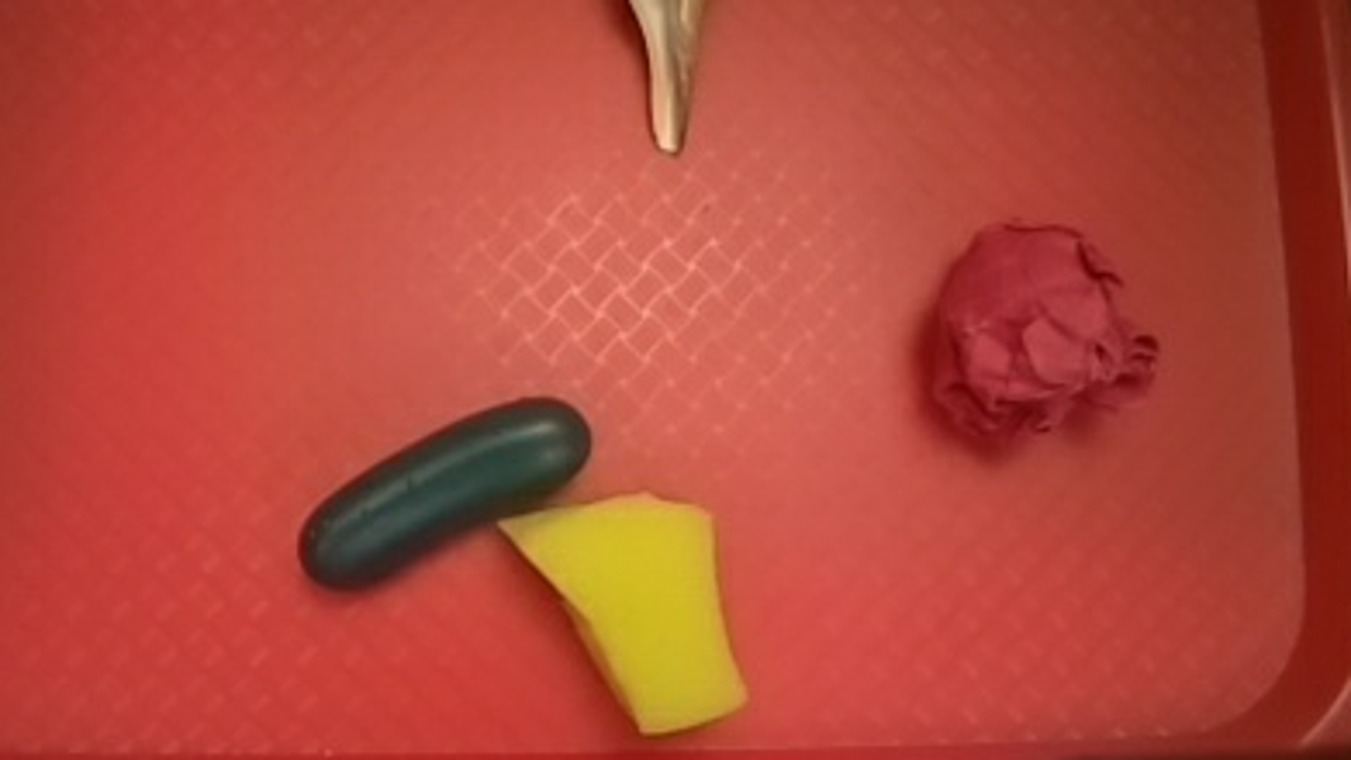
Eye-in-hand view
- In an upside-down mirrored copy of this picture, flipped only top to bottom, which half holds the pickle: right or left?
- left
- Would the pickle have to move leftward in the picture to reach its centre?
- no
